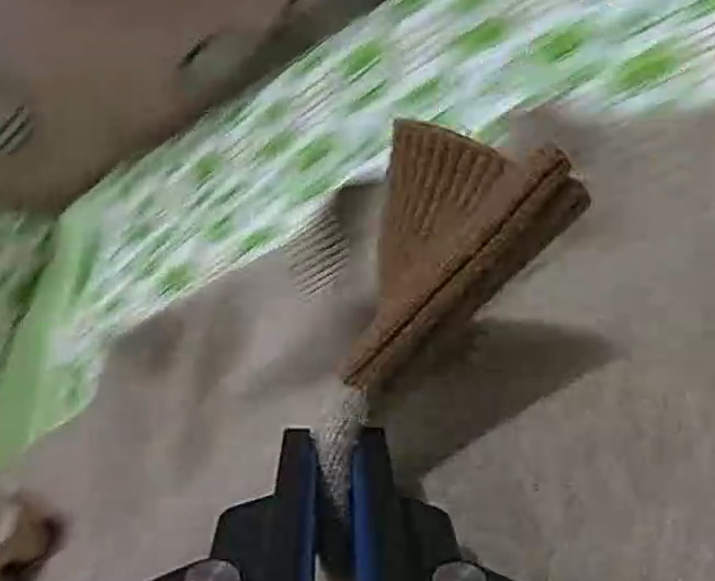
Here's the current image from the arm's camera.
- What is the depth value of the surface at (154,519), in m? Answer in a sentence.
- It's about 0.325 metres away.
- Which of these is closer to the viewer: the surface at (657,31) or the surface at (214,315)? Answer in a sentence.
- The surface at (657,31) is nearer.
- Please verify whether the lens is less than 0.6 metres from the surface at (170,453).
- Yep.
- Taking depth into account, what's the distance between the surface at (404,64) and the surface at (154,519), in m? Answer in a sentence.
- That's roughly 0.277 metres.
